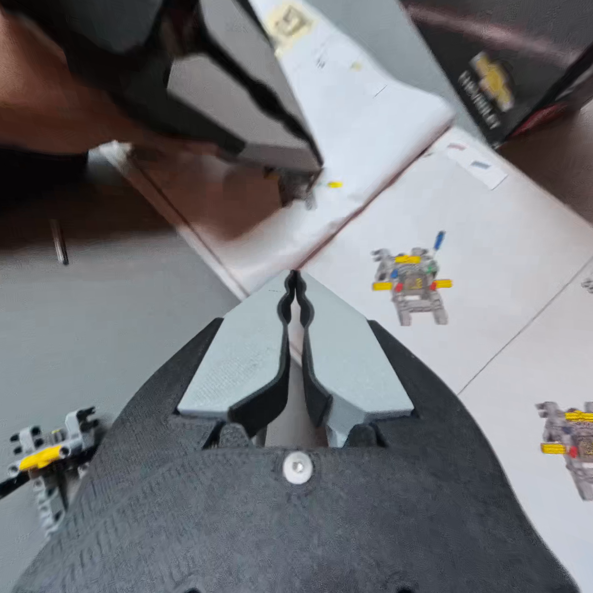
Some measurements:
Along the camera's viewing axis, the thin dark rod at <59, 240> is 19.5 centimetres out.
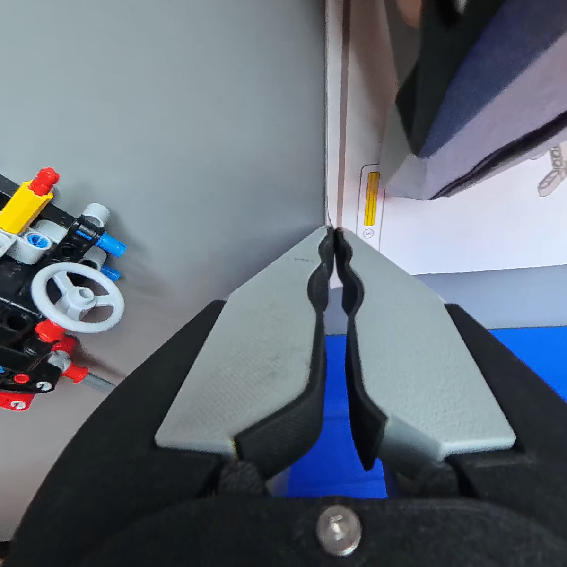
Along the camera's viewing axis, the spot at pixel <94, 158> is 13.4 centimetres out.
